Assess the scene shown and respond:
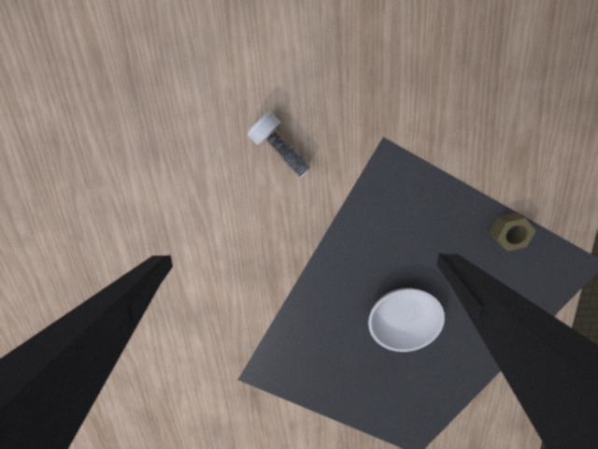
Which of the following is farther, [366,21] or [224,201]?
[224,201]

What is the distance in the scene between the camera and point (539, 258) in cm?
35.8

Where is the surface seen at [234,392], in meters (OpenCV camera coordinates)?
(-0.087, 0.224, 0.441)

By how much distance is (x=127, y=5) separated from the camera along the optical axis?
28.6cm

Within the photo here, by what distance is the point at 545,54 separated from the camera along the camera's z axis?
28.9cm

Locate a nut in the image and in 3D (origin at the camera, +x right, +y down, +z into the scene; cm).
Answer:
[518,237], at (22.6, 1.3, 34.2)

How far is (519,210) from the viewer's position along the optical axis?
0.34 m

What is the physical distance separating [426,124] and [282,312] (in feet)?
0.84

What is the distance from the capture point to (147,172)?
0.34 metres

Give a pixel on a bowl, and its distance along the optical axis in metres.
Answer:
[405, 320], 0.386 metres

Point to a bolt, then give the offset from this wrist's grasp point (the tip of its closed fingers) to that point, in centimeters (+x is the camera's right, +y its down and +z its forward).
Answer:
(274, 139), offset (-2.4, -8.9, 19.3)

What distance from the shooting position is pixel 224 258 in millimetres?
370

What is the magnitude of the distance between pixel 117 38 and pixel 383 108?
249mm

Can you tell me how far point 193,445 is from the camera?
480mm

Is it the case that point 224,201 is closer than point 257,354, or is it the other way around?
point 224,201

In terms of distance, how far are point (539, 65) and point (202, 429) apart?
0.58m

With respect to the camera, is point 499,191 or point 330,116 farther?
point 499,191

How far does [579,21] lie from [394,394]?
43.7cm

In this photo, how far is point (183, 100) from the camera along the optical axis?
31.2 centimetres

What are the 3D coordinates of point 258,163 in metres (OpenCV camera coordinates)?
(-0.041, -0.061, 0.331)
